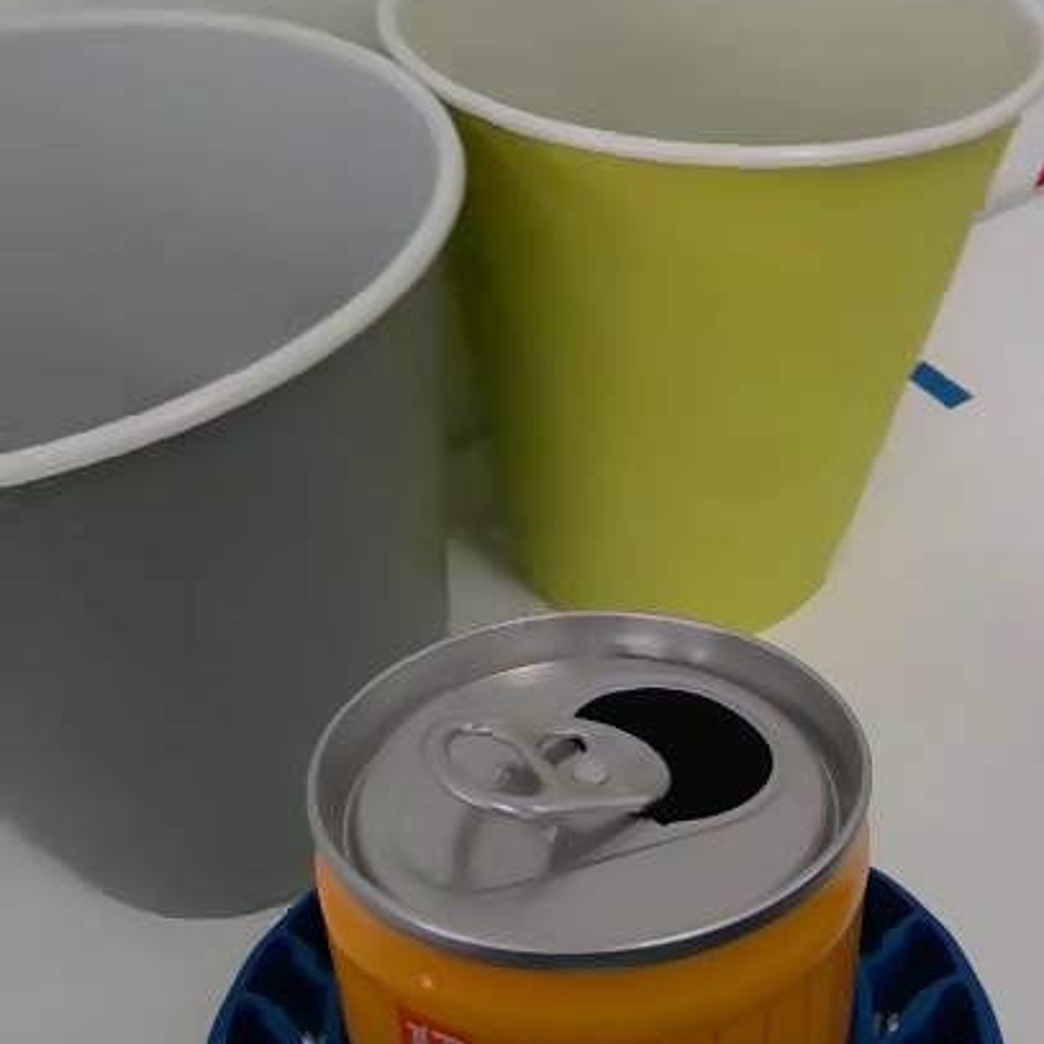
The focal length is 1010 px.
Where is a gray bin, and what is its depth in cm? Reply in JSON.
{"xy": [206, 465], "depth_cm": 18.9}
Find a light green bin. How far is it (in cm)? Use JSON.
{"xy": [729, 244], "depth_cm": 26.3}
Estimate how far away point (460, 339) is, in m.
0.381
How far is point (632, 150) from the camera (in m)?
0.244
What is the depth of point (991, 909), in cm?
34.8
